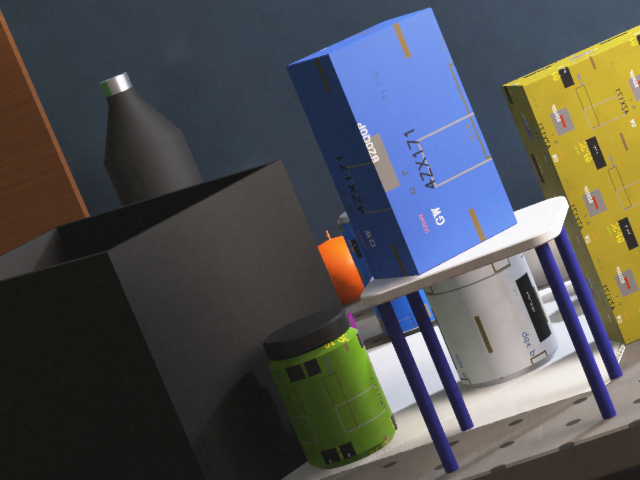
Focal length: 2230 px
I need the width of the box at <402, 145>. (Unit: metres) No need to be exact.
0.1 m
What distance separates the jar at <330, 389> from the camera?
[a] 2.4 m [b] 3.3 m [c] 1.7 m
[c]
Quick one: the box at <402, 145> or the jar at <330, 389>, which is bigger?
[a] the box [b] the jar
[a]
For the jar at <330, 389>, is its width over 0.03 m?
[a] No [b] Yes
[b]
